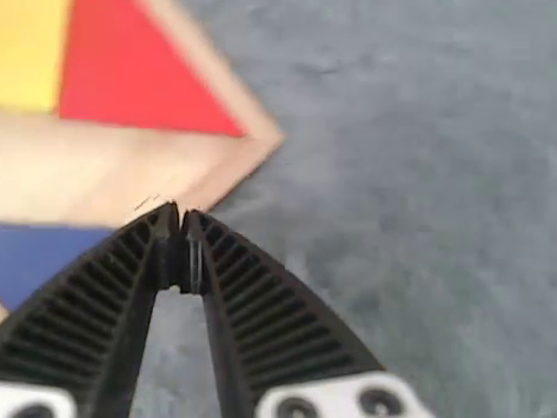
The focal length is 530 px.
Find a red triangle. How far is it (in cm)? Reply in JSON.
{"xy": [127, 78], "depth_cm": 19.3}
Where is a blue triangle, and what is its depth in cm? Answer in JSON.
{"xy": [14, 258], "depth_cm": 18.1}
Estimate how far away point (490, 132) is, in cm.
23.6
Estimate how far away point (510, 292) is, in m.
0.229
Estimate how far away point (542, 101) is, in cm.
24.4
